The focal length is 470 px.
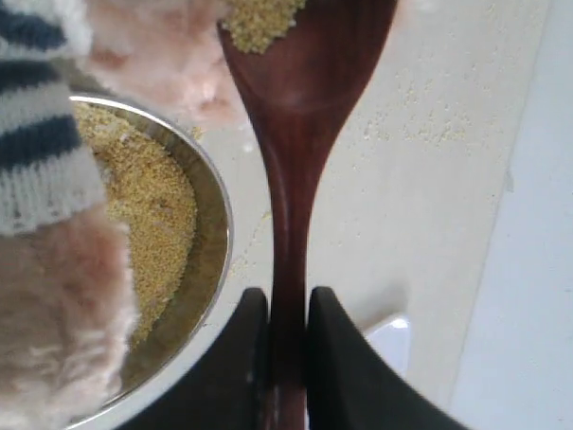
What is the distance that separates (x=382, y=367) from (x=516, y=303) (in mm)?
518

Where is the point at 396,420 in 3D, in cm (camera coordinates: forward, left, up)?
(6.6, -1.5, -2.8)

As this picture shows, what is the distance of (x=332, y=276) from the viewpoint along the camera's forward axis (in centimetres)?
37.7

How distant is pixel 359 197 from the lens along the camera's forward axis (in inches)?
14.12

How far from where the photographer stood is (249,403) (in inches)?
2.89

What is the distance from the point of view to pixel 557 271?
0.48 m

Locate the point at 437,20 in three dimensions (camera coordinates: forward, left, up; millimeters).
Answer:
(333, -108, 140)

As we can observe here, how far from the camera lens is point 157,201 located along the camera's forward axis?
0.21 m

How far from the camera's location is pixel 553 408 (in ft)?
1.75

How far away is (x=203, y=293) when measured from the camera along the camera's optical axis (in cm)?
22.3

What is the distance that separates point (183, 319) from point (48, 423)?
5.17 inches

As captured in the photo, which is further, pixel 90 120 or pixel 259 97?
pixel 90 120

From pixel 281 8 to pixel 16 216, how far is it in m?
0.07

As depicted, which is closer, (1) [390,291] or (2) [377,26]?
(2) [377,26]

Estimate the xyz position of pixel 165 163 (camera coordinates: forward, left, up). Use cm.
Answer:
(20.6, 5.4, 2.3)

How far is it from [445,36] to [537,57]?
5.78 inches

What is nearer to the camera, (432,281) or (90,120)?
(90,120)

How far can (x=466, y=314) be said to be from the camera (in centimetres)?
55.7

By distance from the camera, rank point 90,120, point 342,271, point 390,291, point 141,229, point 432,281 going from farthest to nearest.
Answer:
point 432,281, point 390,291, point 342,271, point 141,229, point 90,120

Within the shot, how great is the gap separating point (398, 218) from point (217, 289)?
224mm

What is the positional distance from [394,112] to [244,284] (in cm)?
16.7

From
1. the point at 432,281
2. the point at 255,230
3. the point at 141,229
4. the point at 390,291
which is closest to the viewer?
the point at 141,229

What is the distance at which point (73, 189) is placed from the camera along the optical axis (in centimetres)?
10.3
